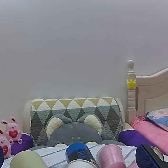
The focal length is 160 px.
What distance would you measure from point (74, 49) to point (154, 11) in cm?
87.2

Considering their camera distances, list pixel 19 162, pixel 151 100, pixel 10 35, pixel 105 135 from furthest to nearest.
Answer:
pixel 151 100 > pixel 10 35 > pixel 105 135 > pixel 19 162

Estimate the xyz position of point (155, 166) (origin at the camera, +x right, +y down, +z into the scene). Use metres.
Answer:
(0.044, 0.047, 0.079)

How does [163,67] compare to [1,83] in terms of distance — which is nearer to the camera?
[1,83]

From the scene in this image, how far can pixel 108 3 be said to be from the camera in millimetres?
1283

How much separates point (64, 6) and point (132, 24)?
2.002ft

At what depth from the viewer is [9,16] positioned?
120.8 cm

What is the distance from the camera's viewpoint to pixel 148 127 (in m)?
1.114

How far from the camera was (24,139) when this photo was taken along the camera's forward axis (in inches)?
36.05

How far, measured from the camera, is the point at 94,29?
4.205 feet

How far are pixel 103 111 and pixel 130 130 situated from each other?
0.782 ft

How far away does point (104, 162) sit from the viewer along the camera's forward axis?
0.321 m

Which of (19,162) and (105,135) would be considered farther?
(105,135)

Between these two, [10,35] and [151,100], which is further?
[151,100]

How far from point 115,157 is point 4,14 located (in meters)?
1.410

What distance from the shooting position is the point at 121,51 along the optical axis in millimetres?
1314

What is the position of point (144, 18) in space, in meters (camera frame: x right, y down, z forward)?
(0.566, -0.617, 1.322)

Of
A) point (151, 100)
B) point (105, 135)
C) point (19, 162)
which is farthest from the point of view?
point (151, 100)

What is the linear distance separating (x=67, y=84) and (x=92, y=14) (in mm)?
641

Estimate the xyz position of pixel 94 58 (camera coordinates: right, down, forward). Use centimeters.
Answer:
(9.0, -20.5, 129.4)

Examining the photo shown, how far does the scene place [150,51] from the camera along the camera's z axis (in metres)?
1.342

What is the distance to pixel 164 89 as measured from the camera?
1.337m

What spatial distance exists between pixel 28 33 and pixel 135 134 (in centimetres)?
112.4
